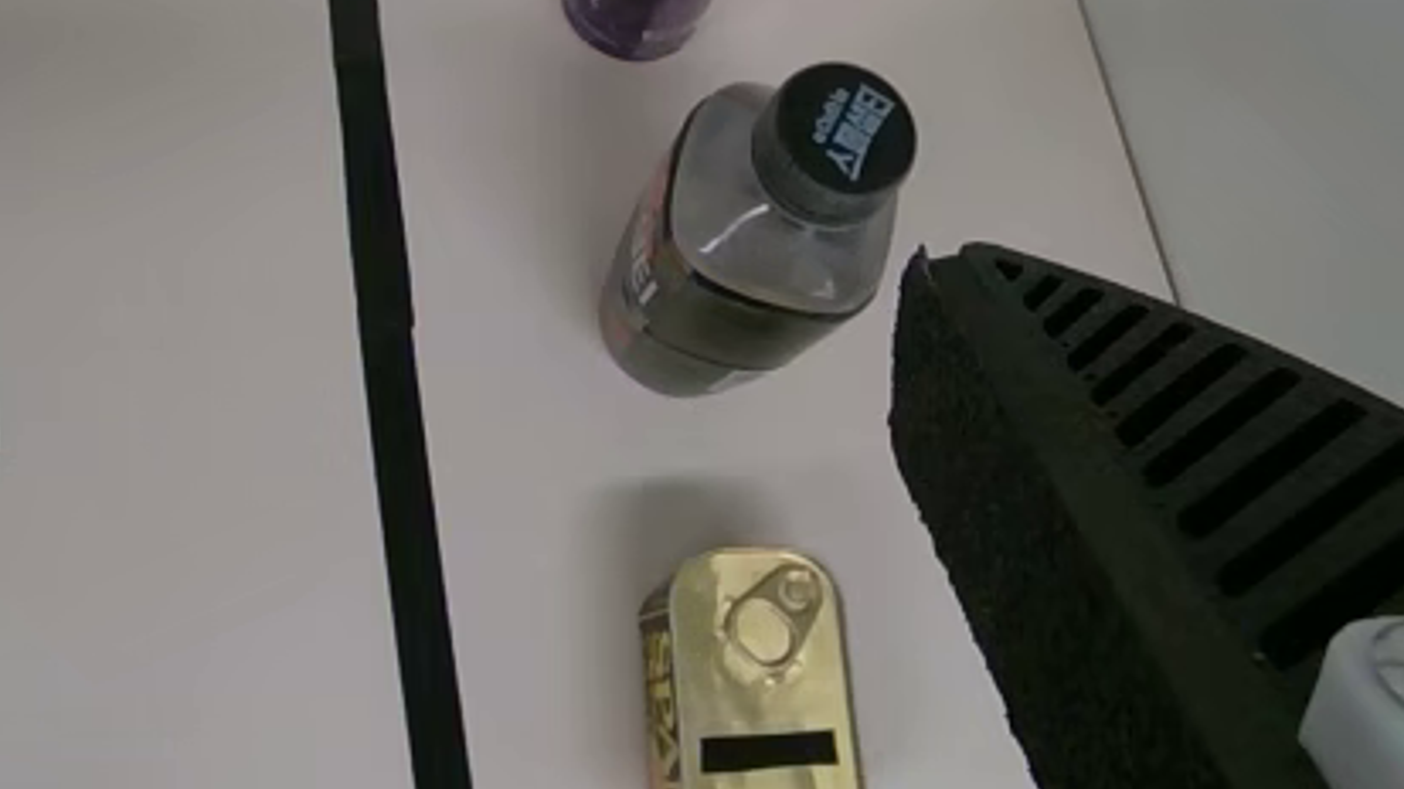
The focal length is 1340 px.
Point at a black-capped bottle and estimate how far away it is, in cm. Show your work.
Location: (763, 222)
Opposite edges: (653, 176), (878, 289)
Apparent size = √((878 - 653)² + (289 - 176)²) = 252 px
True size ≈ 7.1 cm
Distance from the camera = focal length × true size / apparent size = 1340 × 7.1 / 252 = 37.8 cm
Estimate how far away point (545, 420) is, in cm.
47.0
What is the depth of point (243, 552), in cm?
43.7
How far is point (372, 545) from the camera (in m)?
0.445
